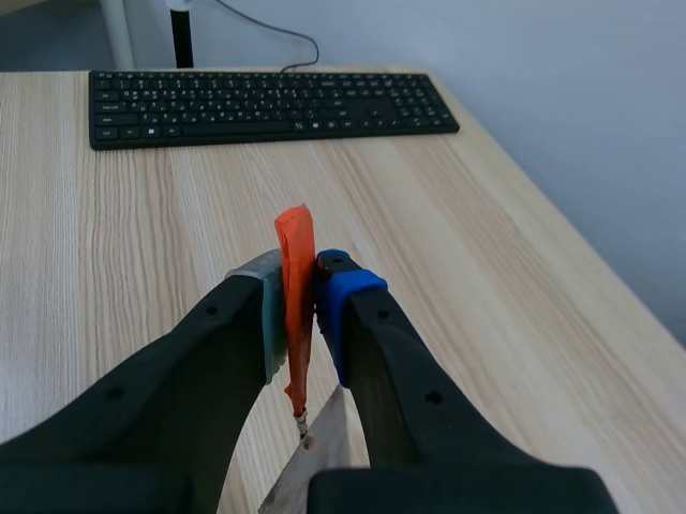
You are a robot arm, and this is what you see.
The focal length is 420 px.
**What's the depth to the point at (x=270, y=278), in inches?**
Approximately 4.2 in.

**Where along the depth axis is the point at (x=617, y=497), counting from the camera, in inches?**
About 11.3 in.

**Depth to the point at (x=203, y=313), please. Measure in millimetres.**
86 mm or so.

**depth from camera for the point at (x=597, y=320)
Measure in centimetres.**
I'd say 38.4 cm.

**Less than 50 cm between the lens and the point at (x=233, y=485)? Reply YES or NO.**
YES

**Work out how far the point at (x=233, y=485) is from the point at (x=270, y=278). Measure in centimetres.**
About 19.9 cm, straight-line.

